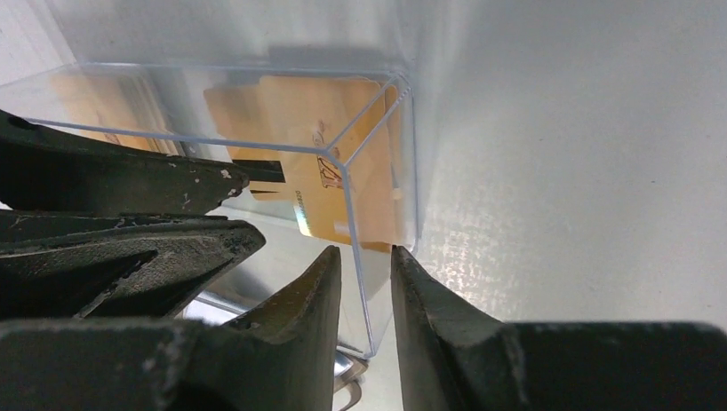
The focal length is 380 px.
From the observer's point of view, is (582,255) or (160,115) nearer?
(582,255)

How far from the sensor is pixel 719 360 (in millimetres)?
32

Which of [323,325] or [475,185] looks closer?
[323,325]

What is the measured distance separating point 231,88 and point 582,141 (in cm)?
14.8

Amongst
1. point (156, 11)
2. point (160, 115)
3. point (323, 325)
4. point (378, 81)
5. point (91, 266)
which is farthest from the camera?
point (160, 115)

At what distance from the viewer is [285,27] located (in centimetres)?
14.8

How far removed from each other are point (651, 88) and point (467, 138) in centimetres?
5.7

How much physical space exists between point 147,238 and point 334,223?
0.087 meters

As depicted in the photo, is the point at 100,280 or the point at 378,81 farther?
the point at 378,81

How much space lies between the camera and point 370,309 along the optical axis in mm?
242

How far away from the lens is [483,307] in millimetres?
200

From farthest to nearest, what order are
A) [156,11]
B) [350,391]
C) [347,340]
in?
[350,391]
[347,340]
[156,11]

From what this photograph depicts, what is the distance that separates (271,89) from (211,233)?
74mm

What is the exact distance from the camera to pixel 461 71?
132mm

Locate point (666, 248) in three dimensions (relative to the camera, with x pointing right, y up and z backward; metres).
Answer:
(0.113, -0.016, -0.140)

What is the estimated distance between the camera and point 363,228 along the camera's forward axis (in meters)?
0.185

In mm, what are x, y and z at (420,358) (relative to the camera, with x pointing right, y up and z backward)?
(11, -30, -74)

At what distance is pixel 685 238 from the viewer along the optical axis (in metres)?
0.135

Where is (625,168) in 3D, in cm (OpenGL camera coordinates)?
(9.0, 1.3, -12.9)

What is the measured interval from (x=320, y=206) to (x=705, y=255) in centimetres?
15.2

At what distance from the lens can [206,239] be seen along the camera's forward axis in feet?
0.415

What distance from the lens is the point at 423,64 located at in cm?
13.6

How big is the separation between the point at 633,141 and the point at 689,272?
6.1cm
